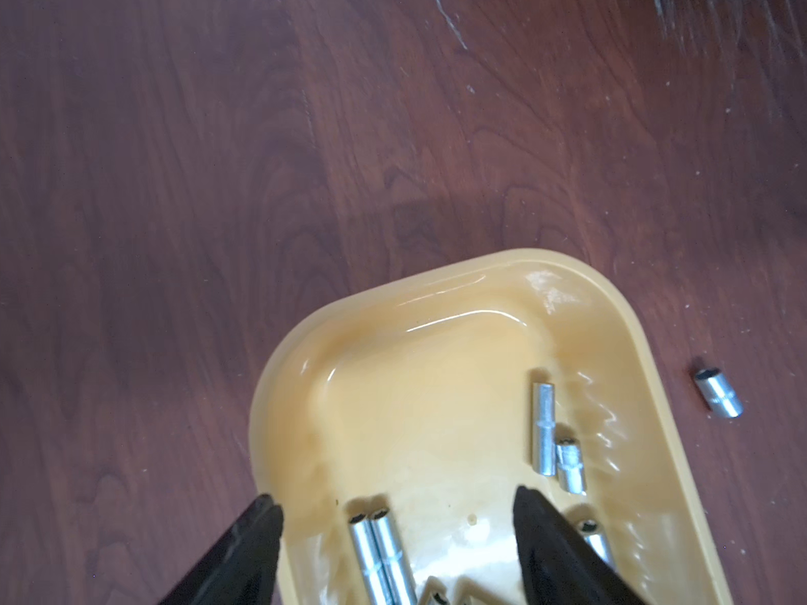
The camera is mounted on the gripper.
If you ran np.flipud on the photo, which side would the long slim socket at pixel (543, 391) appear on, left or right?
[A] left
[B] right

[B] right

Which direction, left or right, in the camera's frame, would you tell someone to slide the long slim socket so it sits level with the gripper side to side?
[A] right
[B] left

[B] left

